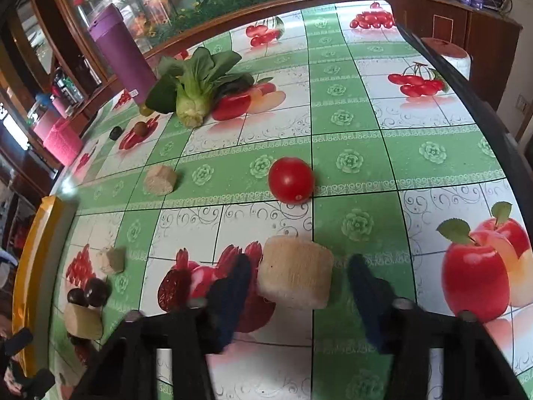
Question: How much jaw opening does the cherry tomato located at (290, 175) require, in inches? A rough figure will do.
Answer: 1 in

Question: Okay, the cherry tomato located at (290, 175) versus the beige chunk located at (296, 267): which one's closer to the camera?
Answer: the beige chunk

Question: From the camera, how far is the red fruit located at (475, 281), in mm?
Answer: 99 mm

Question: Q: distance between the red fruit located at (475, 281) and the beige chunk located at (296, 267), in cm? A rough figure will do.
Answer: 11 cm

